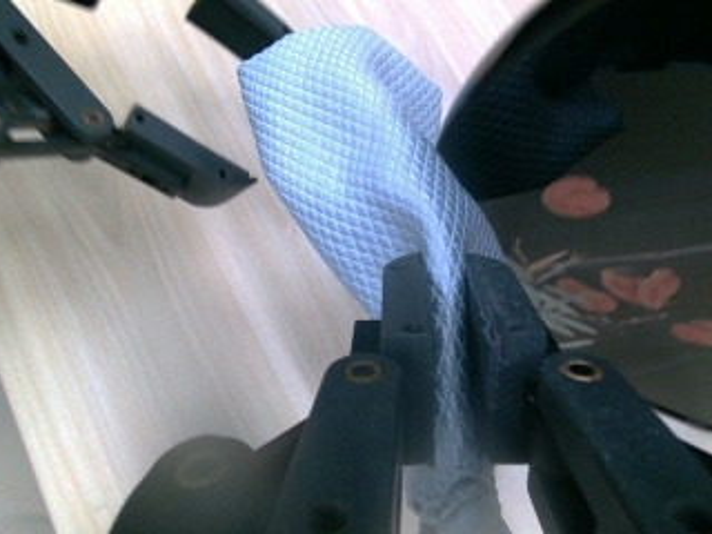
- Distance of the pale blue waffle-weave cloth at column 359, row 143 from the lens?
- 104 mm from the camera.
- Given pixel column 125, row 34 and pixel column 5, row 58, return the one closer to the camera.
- Pixel column 5, row 58 is closest.
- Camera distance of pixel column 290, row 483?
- Roughly 51 mm from the viewpoint.
